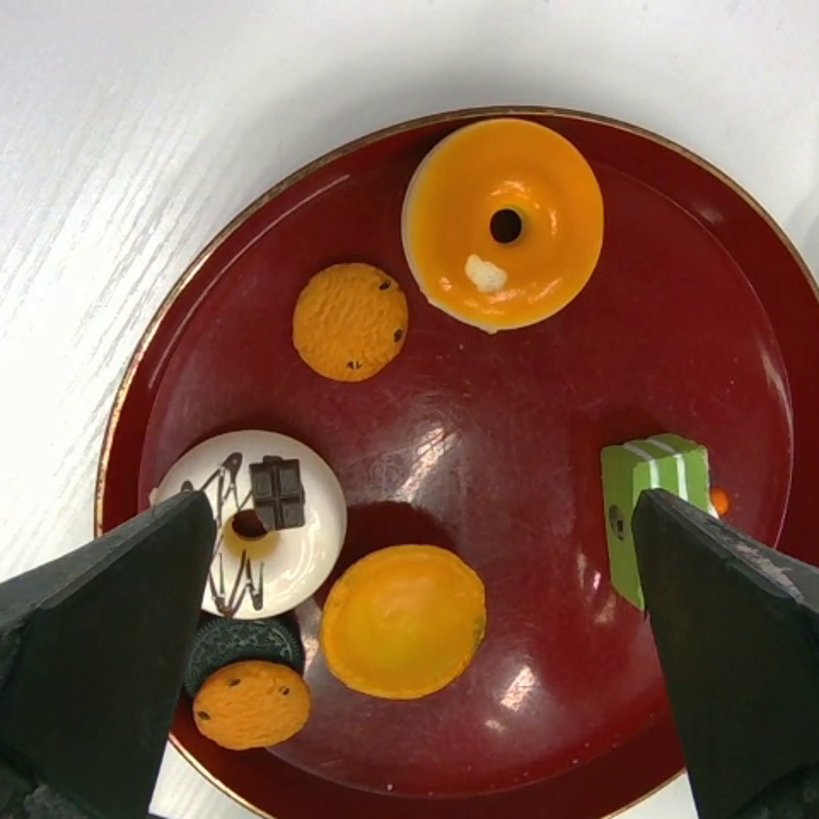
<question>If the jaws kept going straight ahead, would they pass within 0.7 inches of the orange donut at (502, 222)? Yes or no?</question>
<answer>no</answer>
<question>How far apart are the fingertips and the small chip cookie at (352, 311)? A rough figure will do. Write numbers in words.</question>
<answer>five inches</answer>
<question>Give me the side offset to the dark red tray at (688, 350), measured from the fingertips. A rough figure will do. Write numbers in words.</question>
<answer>right: four inches</answer>
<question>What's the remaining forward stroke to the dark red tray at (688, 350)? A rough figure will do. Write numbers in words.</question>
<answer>five inches</answer>
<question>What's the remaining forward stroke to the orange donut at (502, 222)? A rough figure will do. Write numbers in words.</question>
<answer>five inches</answer>
